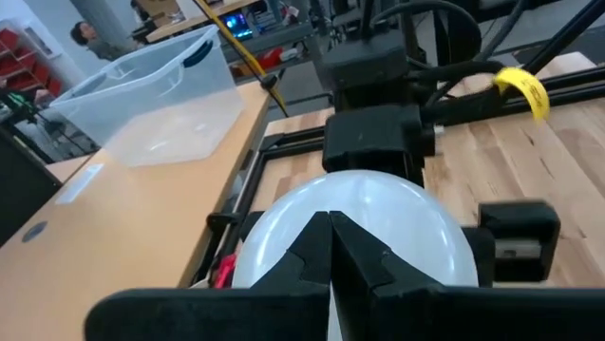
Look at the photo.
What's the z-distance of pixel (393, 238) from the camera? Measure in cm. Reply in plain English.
The camera is separated from pixel (393, 238) by 9.8 centimetres.
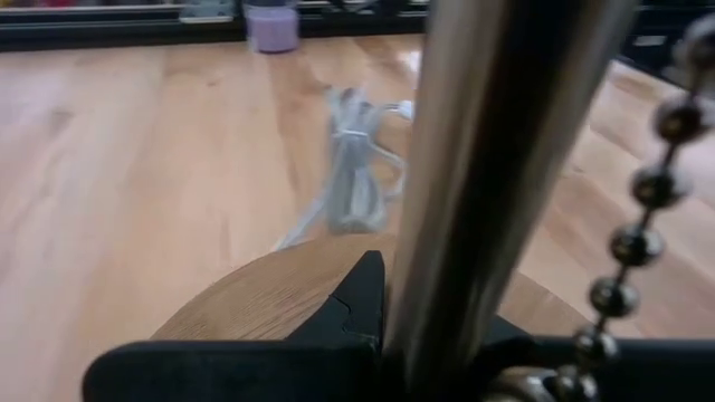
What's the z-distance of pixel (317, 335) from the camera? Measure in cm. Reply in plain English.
The camera is separated from pixel (317, 335) by 5.9 centimetres.
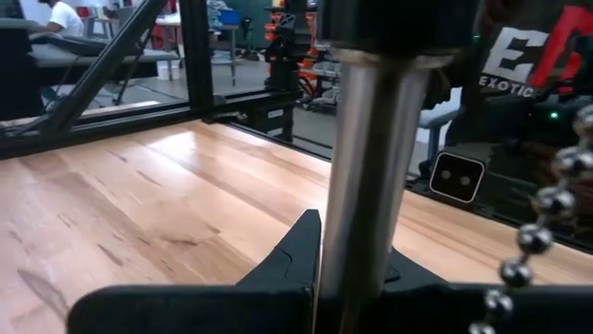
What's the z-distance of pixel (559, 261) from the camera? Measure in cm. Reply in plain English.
The camera is separated from pixel (559, 261) by 22.4 centimetres.
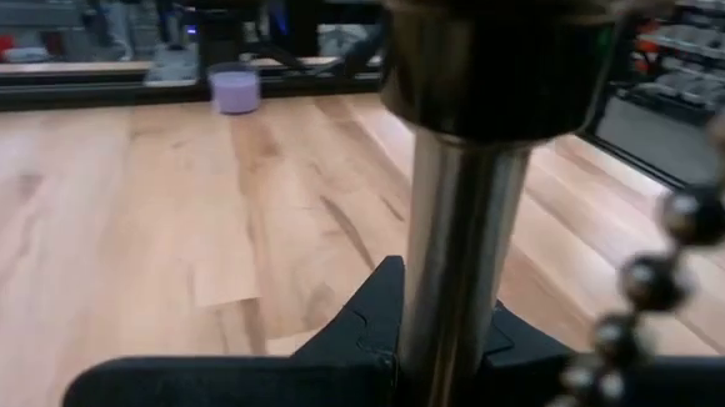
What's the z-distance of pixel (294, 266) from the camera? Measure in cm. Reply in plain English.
The camera is separated from pixel (294, 266) by 24.3 centimetres.
